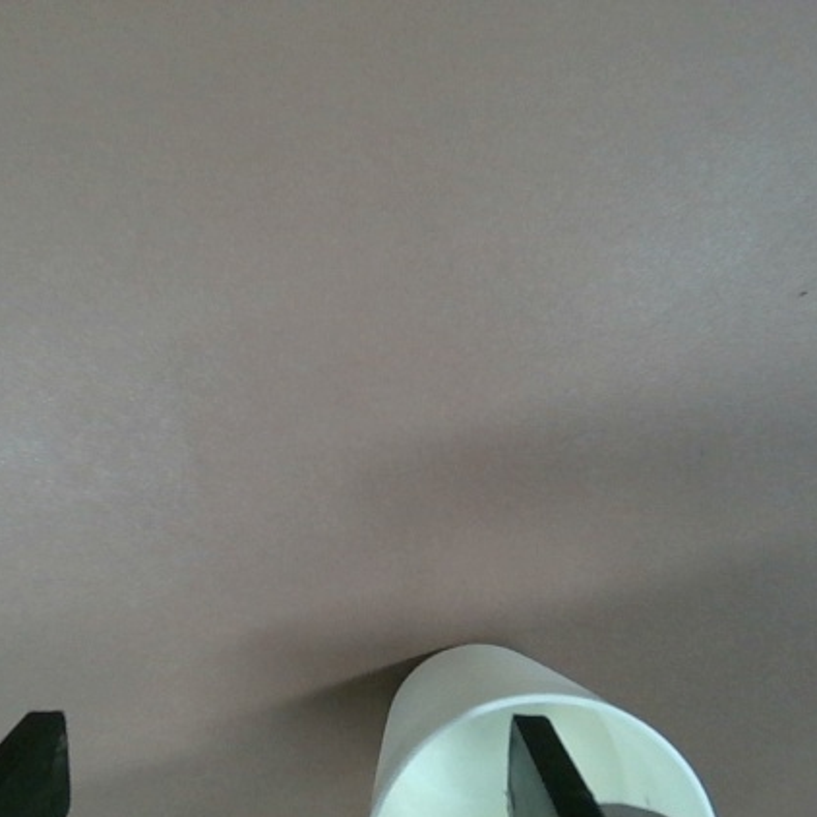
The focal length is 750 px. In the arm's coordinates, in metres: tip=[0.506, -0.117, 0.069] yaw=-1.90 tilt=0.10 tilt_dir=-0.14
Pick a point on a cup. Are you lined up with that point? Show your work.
Cup: at (452, 756)
Going straight down, the gripper lands at: (308, 667)
Gap right in the image ~ 0.046 m
Gap up in the image ~ -0.030 m
Image right, in the arm's axes = (cos(yaw), sin(yaw)) = (cos(-1.90), sin(-1.90)) = (-0.323, -0.946)
Image up, in the arm's axes = (-sin(yaw), cos(yaw)) = (0.946, -0.323)
Move = gap right * image right + gap up * image up = 0.046 * (-0.323, -0.946) + (-0.030) * (0.946, -0.323) = (-0.043, -0.034) m
Goal = tip + move = (0.506, -0.117) + (-0.043, -0.034) = (0.463, -0.151) m
Length of the move = sqrt((-0.043)**2 + (-0.034)**2) = 0.055 m
Lined up (within 0.02 m)? 0.055 >= 0.02, so no
